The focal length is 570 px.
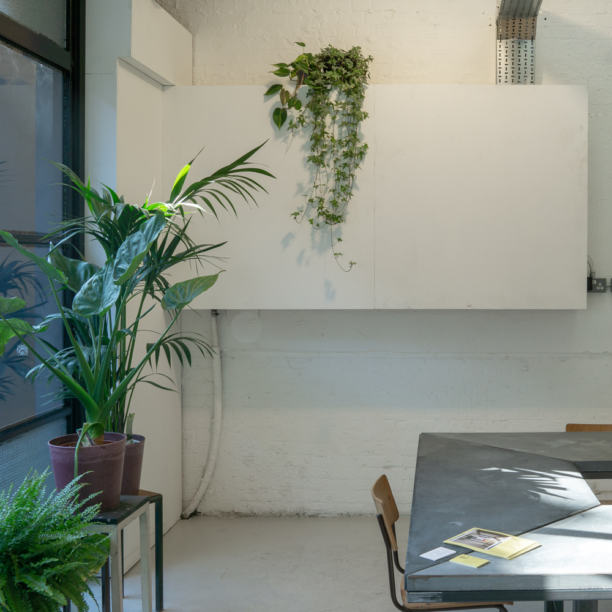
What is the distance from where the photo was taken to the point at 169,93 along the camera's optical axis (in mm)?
3635

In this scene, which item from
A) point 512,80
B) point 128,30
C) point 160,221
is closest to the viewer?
point 160,221

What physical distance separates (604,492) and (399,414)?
153 centimetres

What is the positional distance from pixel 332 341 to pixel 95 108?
214cm

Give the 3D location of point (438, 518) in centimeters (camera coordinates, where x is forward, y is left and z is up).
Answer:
(191, -45, -72)

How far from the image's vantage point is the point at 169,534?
3729 mm

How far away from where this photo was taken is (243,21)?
4.04 m

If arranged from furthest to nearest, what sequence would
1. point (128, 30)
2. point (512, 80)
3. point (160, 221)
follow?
point (512, 80) > point (128, 30) > point (160, 221)

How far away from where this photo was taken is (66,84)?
3.00 metres

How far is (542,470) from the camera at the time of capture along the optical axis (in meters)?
2.44

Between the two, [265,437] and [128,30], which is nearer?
[128,30]

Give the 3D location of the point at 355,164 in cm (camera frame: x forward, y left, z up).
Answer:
(359, -32, 90)

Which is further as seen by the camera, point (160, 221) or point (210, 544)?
point (210, 544)

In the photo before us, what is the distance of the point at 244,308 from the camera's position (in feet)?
11.9

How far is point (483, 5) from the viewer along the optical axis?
3.95 m

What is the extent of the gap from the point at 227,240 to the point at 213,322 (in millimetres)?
726

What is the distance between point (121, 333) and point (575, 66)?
3.59 meters

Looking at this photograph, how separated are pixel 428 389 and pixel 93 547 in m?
2.77

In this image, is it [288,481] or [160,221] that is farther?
[288,481]

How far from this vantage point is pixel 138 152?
3328mm

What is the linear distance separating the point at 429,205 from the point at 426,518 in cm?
216

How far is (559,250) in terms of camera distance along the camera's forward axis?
11.7 ft

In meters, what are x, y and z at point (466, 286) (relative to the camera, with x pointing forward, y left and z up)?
(3.57, -1.01, 0.13)
